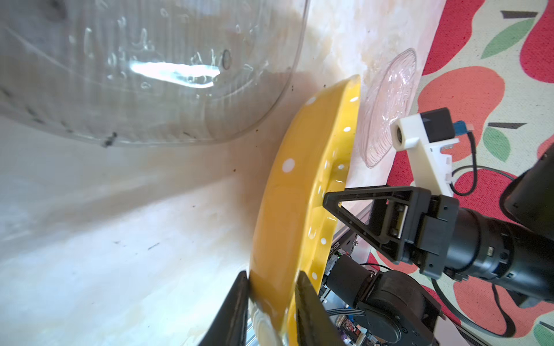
Which is closer to the camera if you compare pixel (98, 259) and pixel (214, 328)?
Pixel (214, 328).
Would you say pixel (484, 70) lies more than 0.2 m from where the camera is? (yes/no)
Yes.
What is the distance between the camera and pixel (90, 41)?
About 0.073 m.
Looking at this photo, would you say pixel (431, 159) is nearer to the camera than pixel (121, 30)? (yes/no)
No.
Give the depth of pixel (172, 220) relative to the camera.
About 0.121 m.
